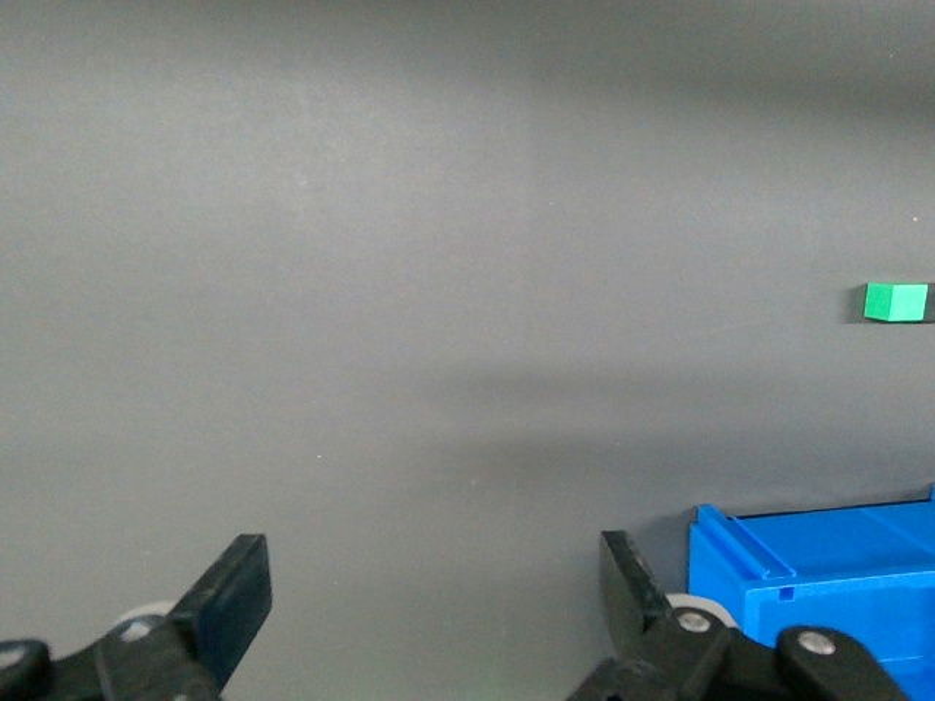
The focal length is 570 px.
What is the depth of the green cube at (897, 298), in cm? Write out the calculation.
Actual size ≈ 3.7 cm
Edge pixels: (897, 284), (897, 322)
Apparent size = 322 − 284 = 38 px
Depth = focal length × actual size ÷ apparent size = 570 × 3.7 ÷ 38 = 55.5 cm
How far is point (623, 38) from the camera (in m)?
0.514
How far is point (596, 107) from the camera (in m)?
0.525
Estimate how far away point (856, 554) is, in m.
0.524
